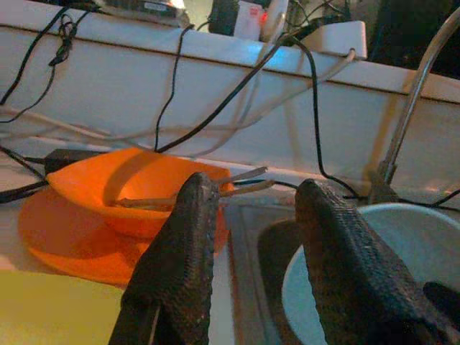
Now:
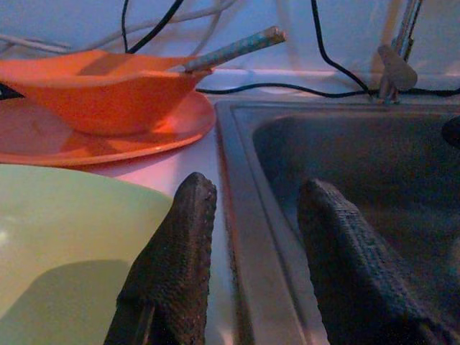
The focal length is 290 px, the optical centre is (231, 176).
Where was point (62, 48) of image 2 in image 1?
[102, 135]
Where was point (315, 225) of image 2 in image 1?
on the gripper
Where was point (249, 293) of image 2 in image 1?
out of view
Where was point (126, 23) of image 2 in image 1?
[161, 124]
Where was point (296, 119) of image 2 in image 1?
[294, 223]
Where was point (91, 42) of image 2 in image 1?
[127, 133]
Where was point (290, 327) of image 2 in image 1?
out of view
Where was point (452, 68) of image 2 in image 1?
[430, 184]
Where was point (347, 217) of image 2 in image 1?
on the gripper
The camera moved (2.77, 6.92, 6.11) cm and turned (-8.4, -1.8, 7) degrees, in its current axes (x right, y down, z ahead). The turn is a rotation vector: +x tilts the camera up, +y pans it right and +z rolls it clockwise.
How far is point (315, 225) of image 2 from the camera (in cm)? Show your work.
Same point in image 1: it moves with the camera, so can't triangulate
Estimated depth: about 8.2 cm
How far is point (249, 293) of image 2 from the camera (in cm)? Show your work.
Same point in image 1: out of view, so can't triangulate
Estimated depth: about 11.9 cm
